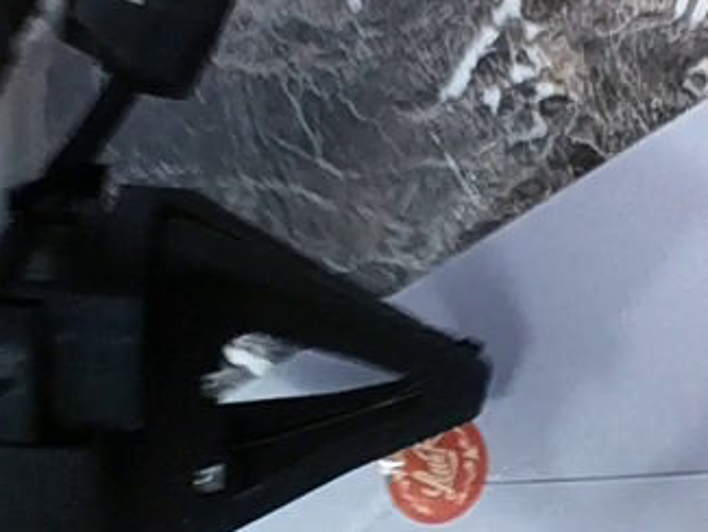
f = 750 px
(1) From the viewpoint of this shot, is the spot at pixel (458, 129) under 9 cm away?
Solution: no
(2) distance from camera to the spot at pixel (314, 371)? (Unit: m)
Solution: 0.216 m
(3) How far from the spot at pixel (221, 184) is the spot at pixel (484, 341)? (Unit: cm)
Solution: 11.8 cm
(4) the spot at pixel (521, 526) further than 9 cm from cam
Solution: yes
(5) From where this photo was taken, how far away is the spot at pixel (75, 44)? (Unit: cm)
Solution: 11.0 cm
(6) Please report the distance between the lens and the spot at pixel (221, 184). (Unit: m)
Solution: 0.259 m
